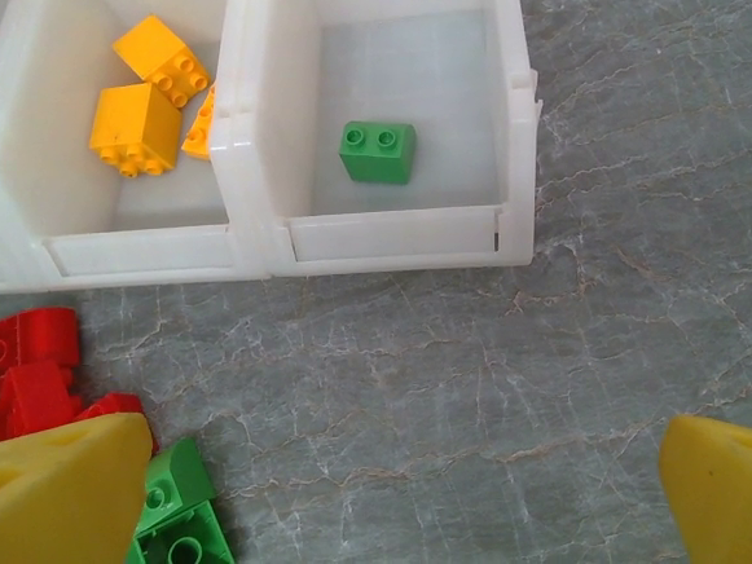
<question>the orange-yellow lego at column 150, row 49, width</question>
<answer>0.031 m</answer>
<question>How much jaw opening does the studs-up green brick at column 376, row 149 require?</question>
<answer>0.037 m</answer>
<question>From where this photo was taken, how far away is the orange-yellow brick at column 194, row 144?</question>
<answer>0.285 m</answer>
